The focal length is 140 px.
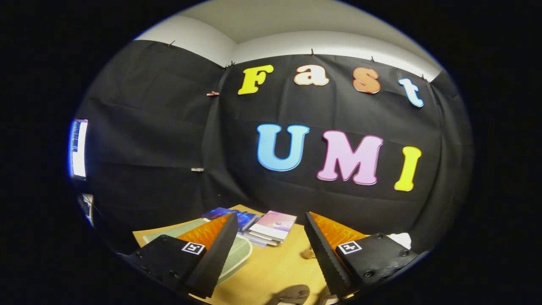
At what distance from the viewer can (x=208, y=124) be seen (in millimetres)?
1090

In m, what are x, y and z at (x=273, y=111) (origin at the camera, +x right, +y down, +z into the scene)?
(-0.011, -0.369, 0.906)

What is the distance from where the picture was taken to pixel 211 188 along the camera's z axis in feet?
3.448

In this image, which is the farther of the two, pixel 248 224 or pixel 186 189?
pixel 186 189

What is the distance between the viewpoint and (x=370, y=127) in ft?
2.159

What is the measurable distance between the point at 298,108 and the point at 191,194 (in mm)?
1084

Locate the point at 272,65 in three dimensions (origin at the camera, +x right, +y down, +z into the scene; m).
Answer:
(-0.021, -0.917, 0.945)

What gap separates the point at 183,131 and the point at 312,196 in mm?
1074

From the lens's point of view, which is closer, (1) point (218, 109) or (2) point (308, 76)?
(2) point (308, 76)

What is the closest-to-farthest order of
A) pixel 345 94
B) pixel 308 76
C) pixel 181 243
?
pixel 181 243
pixel 345 94
pixel 308 76

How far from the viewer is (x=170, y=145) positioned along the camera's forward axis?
821mm

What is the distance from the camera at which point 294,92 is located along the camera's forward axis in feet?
2.797

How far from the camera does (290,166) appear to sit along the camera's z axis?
0.829 metres

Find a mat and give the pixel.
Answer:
(237, 253)

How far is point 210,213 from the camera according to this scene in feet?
2.124

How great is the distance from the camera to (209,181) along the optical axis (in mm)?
1055

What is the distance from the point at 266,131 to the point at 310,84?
49.6 cm

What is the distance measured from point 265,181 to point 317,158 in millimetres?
372
